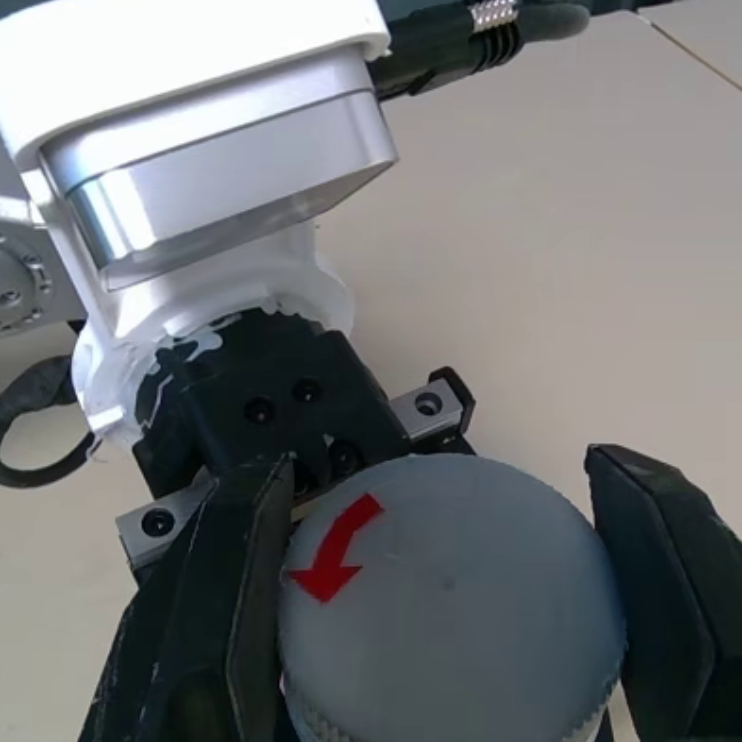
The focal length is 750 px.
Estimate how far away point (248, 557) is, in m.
0.094
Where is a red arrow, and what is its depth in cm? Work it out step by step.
Pixel: (325, 578)
Edge pixels: (306, 592), (380, 505)
Size in pixels = √((380 − 306)² + (592 − 505)²) = 114 px
True size ≈ 1.6 cm
Distance from the camera = focal length × true size ÷ size in pixels = 750 × 1.6 ÷ 114 = 10.5 cm
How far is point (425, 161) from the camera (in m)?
0.574
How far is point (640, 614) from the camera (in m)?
0.100
